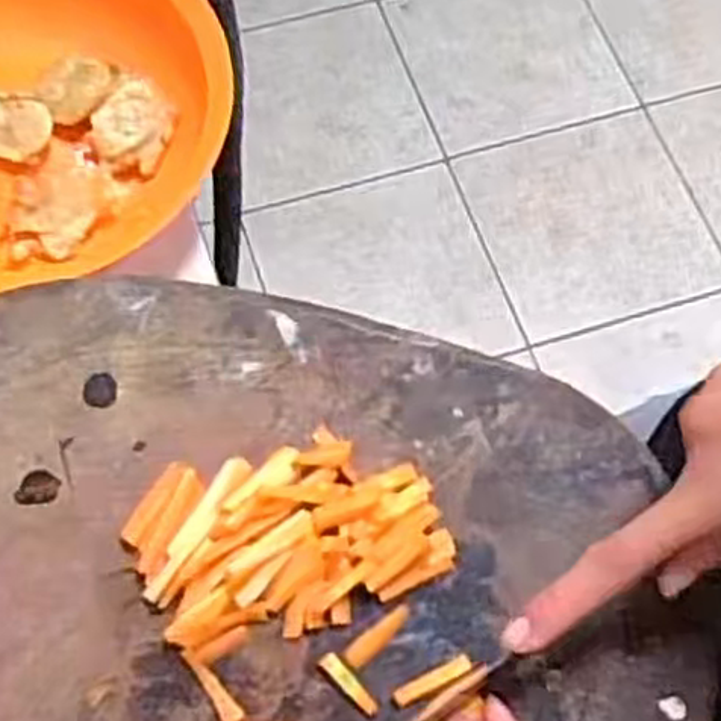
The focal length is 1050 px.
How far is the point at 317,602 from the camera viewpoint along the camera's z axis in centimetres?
35.9

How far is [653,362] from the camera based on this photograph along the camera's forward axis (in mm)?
1321

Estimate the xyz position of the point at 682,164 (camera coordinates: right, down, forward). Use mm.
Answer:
(442, -270, 1475)

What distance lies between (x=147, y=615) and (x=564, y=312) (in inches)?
42.38

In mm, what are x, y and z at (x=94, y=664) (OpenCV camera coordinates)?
(-91, 104, 355)

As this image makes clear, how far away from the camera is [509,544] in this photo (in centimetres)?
38.0

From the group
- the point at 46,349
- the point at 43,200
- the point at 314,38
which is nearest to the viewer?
the point at 46,349

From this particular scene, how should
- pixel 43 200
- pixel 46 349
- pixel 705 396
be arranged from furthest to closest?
pixel 43 200
pixel 46 349
pixel 705 396

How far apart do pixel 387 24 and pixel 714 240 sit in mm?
549

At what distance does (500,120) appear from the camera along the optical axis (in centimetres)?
147.9

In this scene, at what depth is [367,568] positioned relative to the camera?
366mm

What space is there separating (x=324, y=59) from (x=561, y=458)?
119.9 cm

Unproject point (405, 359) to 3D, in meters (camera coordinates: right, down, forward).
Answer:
(0.017, 0.000, 0.406)

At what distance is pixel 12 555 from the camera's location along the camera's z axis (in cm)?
36.7

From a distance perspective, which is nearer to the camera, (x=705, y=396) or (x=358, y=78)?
(x=705, y=396)

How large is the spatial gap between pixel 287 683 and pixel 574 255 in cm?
112.7

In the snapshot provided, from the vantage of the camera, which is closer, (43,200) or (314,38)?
(43,200)

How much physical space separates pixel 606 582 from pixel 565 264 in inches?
43.80

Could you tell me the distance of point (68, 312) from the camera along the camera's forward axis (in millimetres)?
406

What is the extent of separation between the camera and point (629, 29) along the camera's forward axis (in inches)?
61.42

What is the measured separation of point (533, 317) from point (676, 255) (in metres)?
0.22

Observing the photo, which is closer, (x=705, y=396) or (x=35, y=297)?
(x=705, y=396)

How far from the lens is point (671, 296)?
1.38 meters
